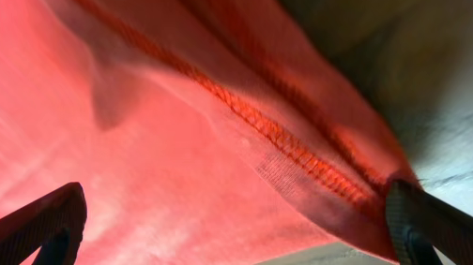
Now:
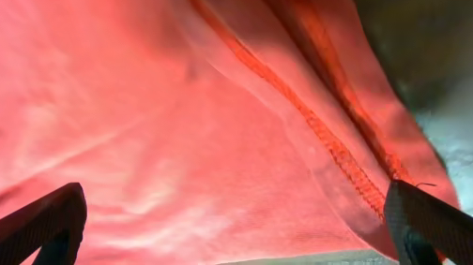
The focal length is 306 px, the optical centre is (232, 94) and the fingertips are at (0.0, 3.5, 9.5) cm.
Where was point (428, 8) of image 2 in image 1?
out of view
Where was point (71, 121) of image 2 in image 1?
out of view
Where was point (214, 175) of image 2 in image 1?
[154, 187]
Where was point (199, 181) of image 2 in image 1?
[140, 195]
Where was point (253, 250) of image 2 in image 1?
[216, 262]
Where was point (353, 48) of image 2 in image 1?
[258, 5]
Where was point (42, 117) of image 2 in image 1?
out of view
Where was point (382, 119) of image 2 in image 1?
[315, 89]
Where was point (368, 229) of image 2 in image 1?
[336, 221]
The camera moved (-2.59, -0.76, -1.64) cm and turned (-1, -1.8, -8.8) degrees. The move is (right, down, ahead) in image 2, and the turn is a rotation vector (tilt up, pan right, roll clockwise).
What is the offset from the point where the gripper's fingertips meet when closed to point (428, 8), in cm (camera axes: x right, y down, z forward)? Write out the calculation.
Same point in image 1: out of view, so can't triangulate
Estimated depth ≈ 9.1 cm
Right of the camera = (x - centre x) * depth / focal length = (428 - 232) * 9.1 / 306 = 5.8 cm
Down from the camera = (y - centre y) * depth / focal length = (8 - 94) * 9.1 / 306 = -2.6 cm
Offset = (right, down, depth) - fingertips = (5.8, -2.6, 9.1) - (0.0, 3.5, 9.5) = (5.8, -6.1, -0.4) cm
Between the fingers? no
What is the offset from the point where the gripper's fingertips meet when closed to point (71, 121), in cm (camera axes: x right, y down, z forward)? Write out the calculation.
Same point in image 1: out of view, so can't triangulate
Estimated depth ≈ 17.2 cm
Right of the camera = (x - centre x) * depth / focal length = (71 - 232) * 17.2 / 306 = -9.0 cm
Down from the camera = (y - centre y) * depth / focal length = (121 - 94) * 17.2 / 306 = 1.5 cm
Offset = (right, down, depth) - fingertips = (-9.0, 1.5, 17.2) - (0.0, 3.5, 9.5) = (-9.0, -2.0, 7.7) cm
Between the fingers? no
